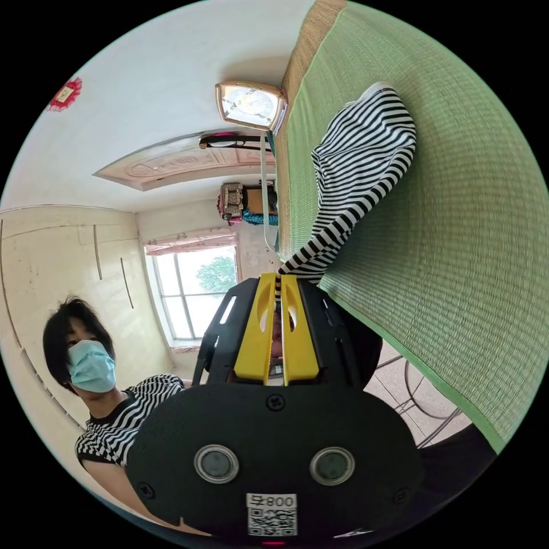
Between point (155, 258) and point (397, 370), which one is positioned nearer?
point (397, 370)

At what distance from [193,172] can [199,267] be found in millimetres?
2159

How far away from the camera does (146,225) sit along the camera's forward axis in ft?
9.453

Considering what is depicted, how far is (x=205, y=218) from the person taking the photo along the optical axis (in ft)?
10.071

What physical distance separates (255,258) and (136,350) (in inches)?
142.01

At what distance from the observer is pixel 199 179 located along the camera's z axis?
77.41 inches

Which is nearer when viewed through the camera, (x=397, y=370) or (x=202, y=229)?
(x=397, y=370)

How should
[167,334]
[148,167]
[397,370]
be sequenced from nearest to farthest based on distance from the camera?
1. [397,370]
2. [148,167]
3. [167,334]

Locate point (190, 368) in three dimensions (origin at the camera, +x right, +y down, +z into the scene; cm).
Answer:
(-252.4, 275.1, 414.0)

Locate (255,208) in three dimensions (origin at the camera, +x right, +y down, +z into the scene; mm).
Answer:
(-268, -1223, 2556)

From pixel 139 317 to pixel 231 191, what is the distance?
3.477m

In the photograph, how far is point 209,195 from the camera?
2770 mm

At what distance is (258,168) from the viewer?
2027 millimetres

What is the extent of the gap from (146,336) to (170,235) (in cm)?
258.1

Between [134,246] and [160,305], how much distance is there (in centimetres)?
172.0

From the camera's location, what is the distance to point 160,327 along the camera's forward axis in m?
3.701

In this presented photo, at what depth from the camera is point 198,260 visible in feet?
11.398

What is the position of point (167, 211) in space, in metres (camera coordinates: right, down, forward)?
(-2.285, -1.512, 2.881)

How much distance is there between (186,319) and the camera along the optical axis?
3.993m

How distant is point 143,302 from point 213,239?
2.408m

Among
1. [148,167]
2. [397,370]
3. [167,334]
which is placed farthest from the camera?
[167,334]

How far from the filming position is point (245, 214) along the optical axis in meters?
2.565

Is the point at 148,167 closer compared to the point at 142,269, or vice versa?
the point at 148,167
